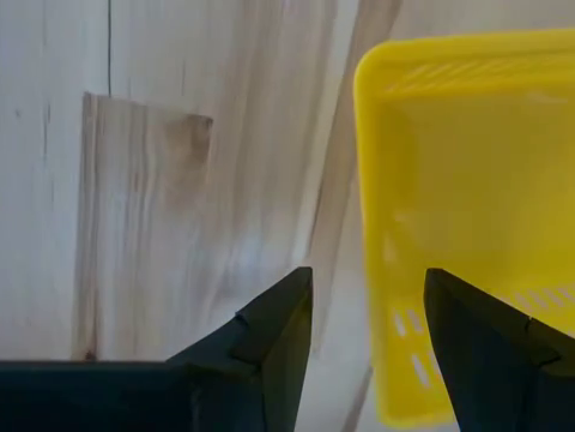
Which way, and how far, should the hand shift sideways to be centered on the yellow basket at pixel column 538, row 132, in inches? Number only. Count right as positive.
2.8

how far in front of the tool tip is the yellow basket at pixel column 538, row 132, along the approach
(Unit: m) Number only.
0.064

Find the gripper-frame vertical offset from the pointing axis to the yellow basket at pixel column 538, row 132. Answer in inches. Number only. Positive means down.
-1.4

